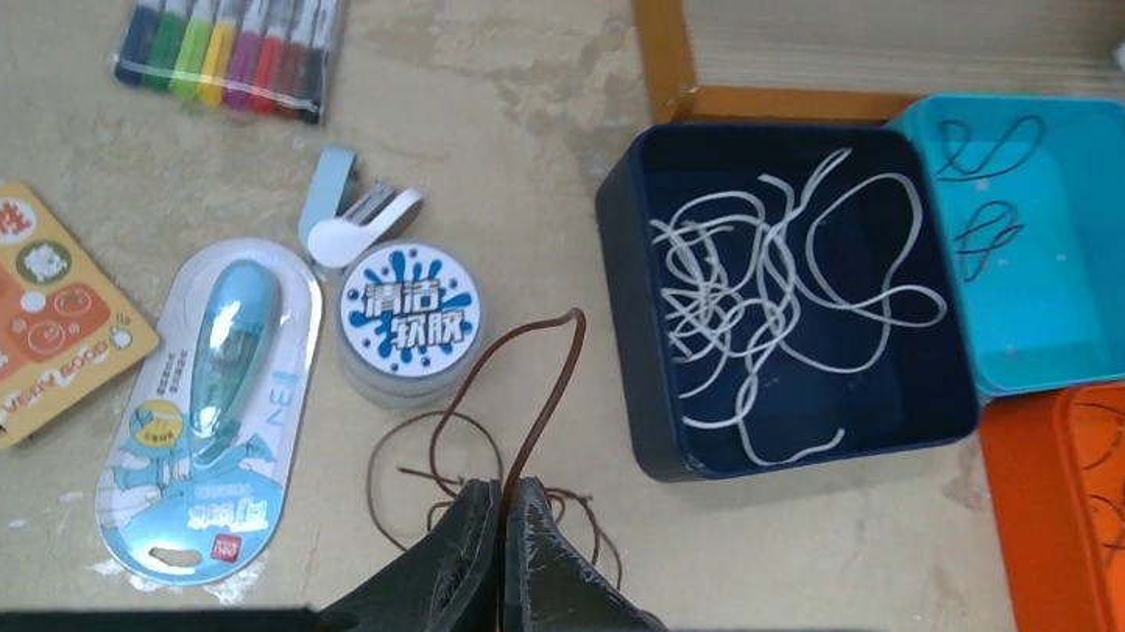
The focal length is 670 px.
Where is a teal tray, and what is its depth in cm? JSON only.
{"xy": [1117, 296], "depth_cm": 45.9}
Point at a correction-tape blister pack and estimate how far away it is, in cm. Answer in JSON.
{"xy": [206, 413], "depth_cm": 30.5}
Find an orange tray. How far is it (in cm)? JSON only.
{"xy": [1071, 623], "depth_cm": 38.0}
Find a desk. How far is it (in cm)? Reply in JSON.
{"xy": [525, 94], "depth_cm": 39.6}
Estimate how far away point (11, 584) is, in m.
0.29
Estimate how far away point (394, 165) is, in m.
0.37
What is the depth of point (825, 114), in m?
0.43
